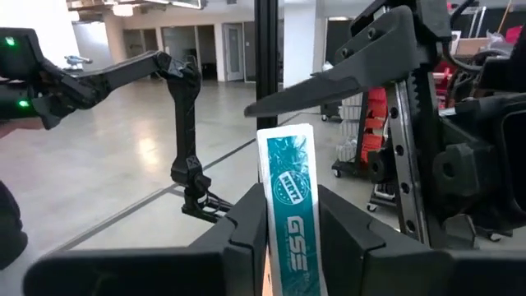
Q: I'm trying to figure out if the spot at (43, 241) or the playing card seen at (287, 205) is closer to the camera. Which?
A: The playing card seen at (287, 205)
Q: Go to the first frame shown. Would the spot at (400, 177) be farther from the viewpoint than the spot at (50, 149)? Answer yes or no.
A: No
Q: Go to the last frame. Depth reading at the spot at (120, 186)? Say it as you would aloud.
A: Two hundred fifty-seven centimetres
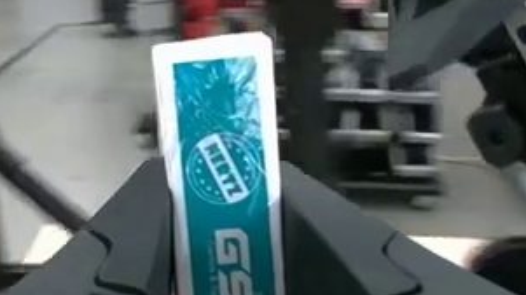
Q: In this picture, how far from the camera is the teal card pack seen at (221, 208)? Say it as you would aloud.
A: Nine centimetres
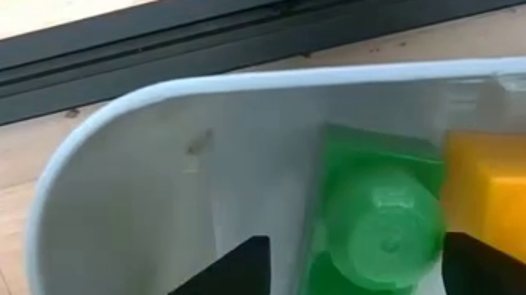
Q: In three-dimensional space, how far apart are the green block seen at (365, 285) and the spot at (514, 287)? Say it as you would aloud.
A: Four centimetres
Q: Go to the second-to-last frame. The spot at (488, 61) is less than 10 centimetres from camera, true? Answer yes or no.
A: No
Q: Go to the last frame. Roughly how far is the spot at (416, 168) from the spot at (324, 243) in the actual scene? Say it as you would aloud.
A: Three centimetres
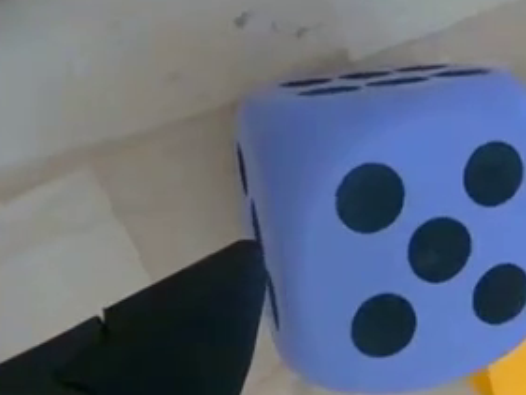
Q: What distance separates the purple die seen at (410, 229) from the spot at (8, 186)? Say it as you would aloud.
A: Thirteen centimetres
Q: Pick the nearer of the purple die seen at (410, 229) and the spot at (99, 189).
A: The purple die seen at (410, 229)
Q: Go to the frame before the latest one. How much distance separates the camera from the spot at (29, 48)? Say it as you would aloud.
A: Thirteen centimetres
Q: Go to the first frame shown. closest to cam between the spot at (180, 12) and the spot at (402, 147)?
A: The spot at (402, 147)
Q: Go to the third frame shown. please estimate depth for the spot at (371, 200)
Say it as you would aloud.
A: Ten centimetres
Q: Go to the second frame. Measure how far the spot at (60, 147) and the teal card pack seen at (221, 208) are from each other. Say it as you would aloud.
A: Two hundred seventy-nine centimetres
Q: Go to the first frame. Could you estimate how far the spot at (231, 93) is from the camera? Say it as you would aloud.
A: Five hundred eighty-two centimetres
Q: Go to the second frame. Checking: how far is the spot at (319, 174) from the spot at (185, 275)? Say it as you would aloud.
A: Fifty centimetres
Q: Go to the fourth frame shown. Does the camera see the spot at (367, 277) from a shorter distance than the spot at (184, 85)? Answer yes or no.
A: Yes
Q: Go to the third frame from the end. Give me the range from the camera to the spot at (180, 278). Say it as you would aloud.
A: Nine centimetres
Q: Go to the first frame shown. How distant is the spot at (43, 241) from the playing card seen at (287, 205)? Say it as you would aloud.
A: Two hundred forty-six centimetres
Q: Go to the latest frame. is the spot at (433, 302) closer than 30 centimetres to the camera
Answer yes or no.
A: Yes
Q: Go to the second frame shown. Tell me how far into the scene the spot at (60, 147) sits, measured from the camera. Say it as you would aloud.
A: Two hundred seventy centimetres
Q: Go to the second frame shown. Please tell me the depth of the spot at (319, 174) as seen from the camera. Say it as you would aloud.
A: Fifty-nine centimetres
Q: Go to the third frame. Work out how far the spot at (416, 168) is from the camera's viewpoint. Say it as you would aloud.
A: Twelve centimetres
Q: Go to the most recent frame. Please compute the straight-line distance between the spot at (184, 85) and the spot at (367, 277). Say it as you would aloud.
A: Ten centimetres
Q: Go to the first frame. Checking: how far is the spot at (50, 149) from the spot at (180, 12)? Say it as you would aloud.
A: Three hundred seventy-one centimetres
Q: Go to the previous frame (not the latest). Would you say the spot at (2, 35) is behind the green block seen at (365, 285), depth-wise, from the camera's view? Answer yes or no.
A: Yes
